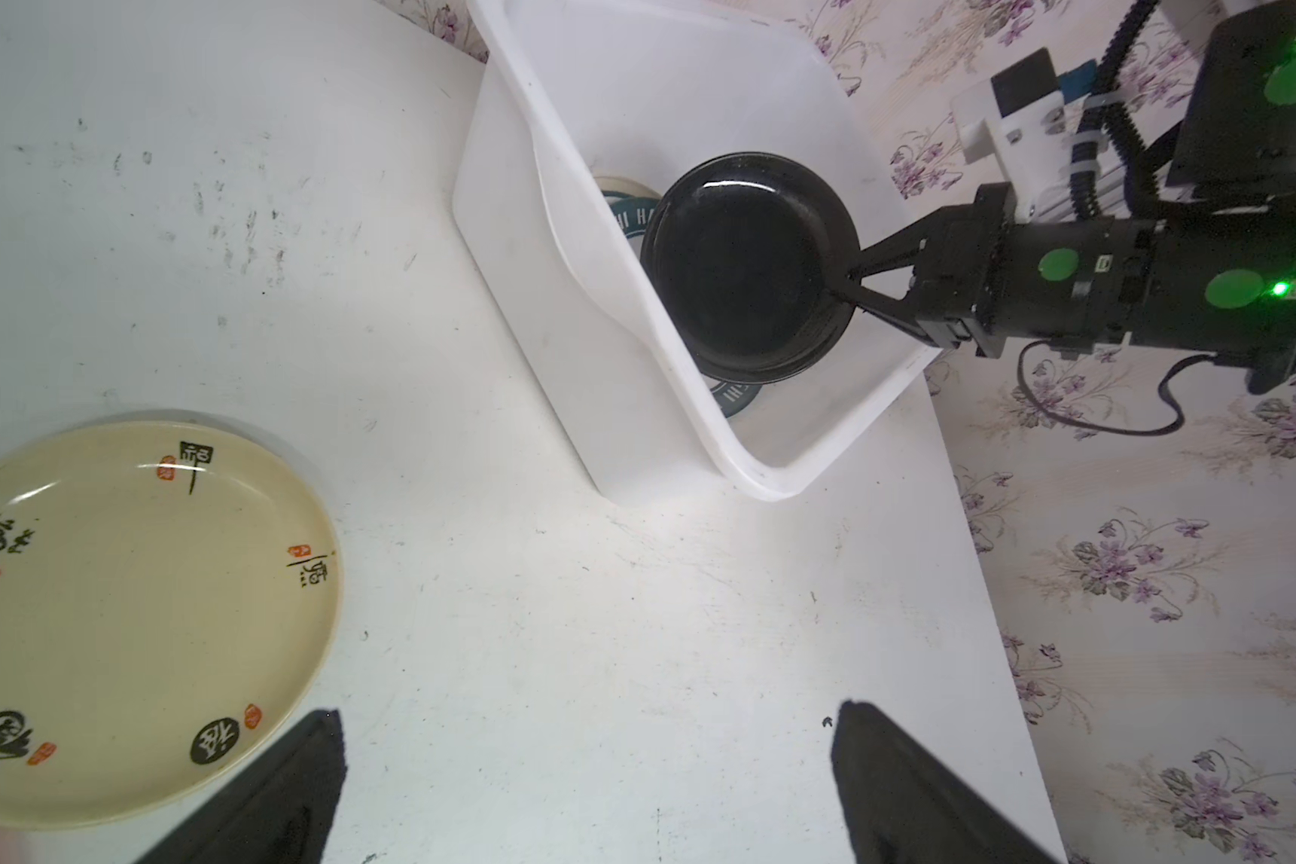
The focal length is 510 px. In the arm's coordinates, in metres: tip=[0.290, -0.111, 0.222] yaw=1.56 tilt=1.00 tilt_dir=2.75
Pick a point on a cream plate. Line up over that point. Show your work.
Cream plate: pixel (108, 597)
Where the gripper would land: (382, 716)
Gap right in the picture ≈ -0.121 m
Gap up in the picture ≈ 0.046 m
Picture right, in the arm's axes = (cos(yaw), sin(yaw)) = (cos(1.56), sin(1.56)) = (0.011, 1.000)
Picture up, in the arm's axes = (-sin(yaw), cos(yaw)) = (-1.000, 0.011)
Move = gap right × picture right + gap up × picture up = -0.121 × (0.011, 1.000) + 0.046 × (-1.000, 0.011) = (-0.047, -0.120) m
New position = tip + move = (0.290, -0.111) + (-0.047, -0.120) = (0.243, -0.231) m
Distance to move = √((-0.047)² + (-0.120)²) = 0.129 m
Already lined up (within 0.02 m)? 0.129 ≥ 0.02, so no
